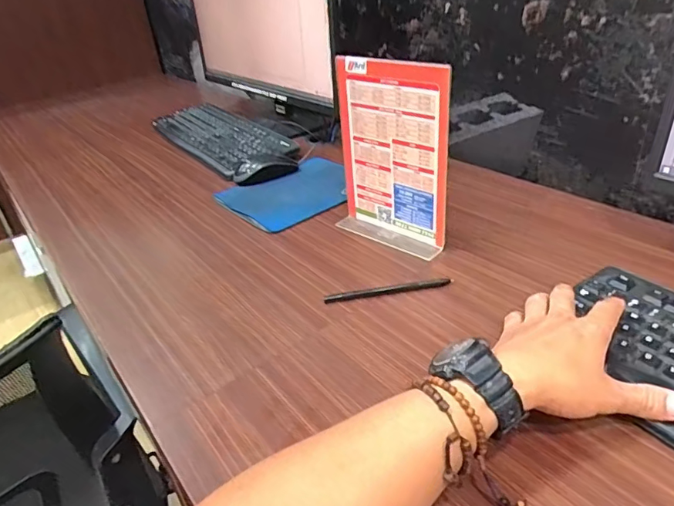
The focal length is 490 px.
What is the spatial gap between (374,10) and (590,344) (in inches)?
29.32

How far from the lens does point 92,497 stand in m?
0.65

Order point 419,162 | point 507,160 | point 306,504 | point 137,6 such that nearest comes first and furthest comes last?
point 306,504
point 419,162
point 507,160
point 137,6

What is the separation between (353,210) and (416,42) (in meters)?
0.36

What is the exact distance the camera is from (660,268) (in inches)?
21.93

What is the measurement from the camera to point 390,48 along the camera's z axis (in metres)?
0.89

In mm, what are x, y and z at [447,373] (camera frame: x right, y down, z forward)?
(72, 78, 316)

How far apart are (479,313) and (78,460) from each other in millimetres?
537

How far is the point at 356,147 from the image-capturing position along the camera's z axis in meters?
0.61

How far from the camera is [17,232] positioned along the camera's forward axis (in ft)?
6.57

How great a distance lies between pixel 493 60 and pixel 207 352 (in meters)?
0.59

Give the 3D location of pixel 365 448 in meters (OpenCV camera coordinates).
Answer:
(0.017, 0.112, 0.280)

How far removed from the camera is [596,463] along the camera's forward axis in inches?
13.38

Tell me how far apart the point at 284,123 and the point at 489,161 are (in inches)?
17.76

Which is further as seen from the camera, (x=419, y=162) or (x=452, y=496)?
(x=419, y=162)

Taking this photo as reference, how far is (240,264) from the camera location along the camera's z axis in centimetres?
60.4

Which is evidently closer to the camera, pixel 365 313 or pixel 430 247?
pixel 365 313

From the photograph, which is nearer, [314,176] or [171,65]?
[314,176]

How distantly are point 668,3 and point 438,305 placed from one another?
422 millimetres

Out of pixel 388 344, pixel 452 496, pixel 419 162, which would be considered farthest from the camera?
pixel 419 162

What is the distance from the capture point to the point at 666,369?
377 millimetres

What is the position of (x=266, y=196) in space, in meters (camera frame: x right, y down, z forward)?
(-0.110, -0.088, 0.758)

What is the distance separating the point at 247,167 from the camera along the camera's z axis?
820 mm
